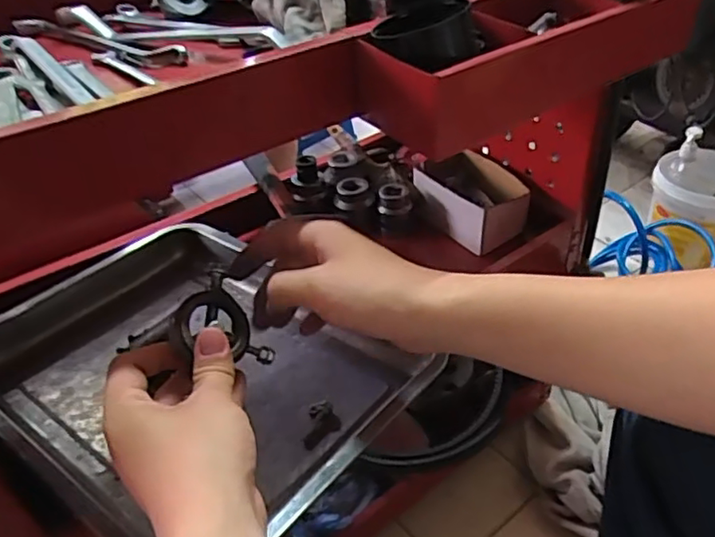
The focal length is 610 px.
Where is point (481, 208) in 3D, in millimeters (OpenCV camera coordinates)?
(151, -71, 733)

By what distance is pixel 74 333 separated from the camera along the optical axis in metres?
0.637

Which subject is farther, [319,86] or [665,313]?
[319,86]

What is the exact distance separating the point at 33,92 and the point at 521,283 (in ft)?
1.199

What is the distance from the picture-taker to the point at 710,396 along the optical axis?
1.045 feet

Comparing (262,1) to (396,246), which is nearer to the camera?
(262,1)

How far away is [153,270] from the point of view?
68.7cm

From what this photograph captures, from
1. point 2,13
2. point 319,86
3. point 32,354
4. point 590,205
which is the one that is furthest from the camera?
point 590,205

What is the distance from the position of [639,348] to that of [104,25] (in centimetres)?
50.2

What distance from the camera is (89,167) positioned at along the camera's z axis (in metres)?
0.346

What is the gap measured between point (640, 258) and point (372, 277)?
99.5 centimetres

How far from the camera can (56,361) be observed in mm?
610

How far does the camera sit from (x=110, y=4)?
0.595m

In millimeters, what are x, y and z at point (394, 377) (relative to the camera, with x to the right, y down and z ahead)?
(35, 100, 558)

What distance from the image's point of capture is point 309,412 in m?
0.530

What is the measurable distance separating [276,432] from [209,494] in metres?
0.239

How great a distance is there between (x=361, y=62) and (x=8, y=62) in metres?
0.284

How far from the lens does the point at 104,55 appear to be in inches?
20.37

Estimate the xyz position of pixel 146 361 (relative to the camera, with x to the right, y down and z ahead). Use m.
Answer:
(-0.125, 0.056, 0.374)

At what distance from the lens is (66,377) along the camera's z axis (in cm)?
59.3

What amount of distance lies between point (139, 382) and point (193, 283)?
355 mm

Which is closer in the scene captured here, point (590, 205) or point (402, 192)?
point (590, 205)

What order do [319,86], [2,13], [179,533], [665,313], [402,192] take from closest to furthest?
1. [179,533]
2. [665,313]
3. [319,86]
4. [2,13]
5. [402,192]
